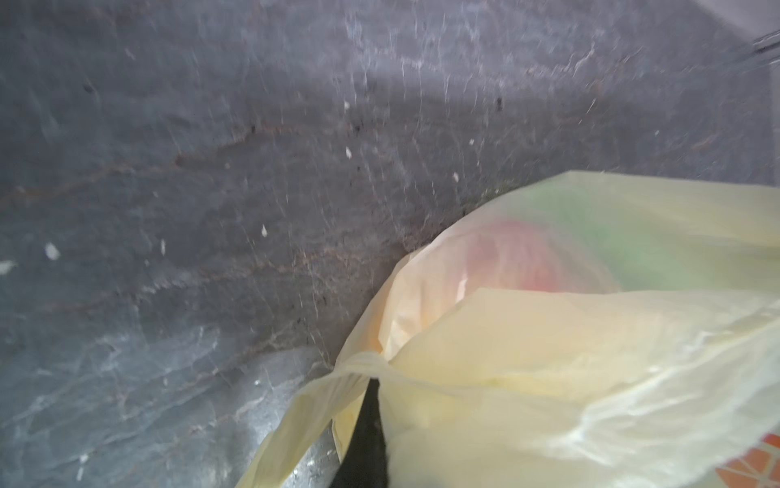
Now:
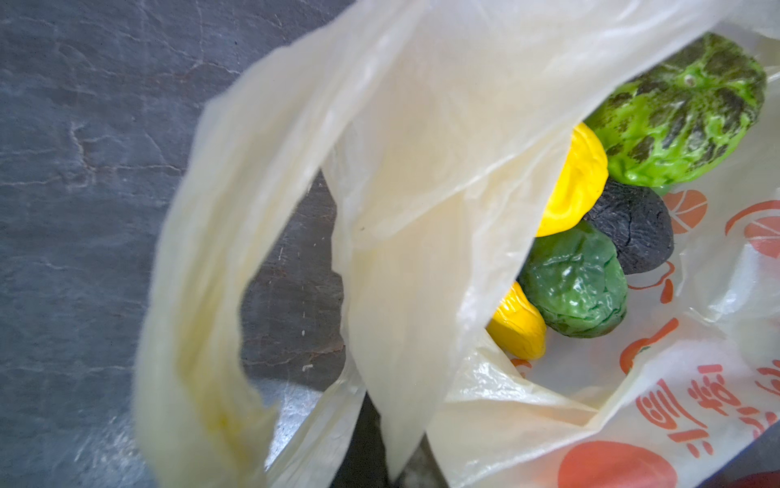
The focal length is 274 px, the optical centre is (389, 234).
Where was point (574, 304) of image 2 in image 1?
out of view
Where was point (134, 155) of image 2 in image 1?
out of view
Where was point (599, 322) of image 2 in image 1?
out of view
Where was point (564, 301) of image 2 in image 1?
out of view
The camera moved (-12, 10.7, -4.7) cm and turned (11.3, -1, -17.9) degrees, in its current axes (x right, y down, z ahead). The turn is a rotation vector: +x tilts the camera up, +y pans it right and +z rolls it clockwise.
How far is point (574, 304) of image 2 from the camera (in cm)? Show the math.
Same point in image 1: out of view, so can't triangulate
Estimated depth ≈ 13.6 cm
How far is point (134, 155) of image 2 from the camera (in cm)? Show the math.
Same point in image 1: out of view, so can't triangulate
Estimated depth ≈ 10.5 cm
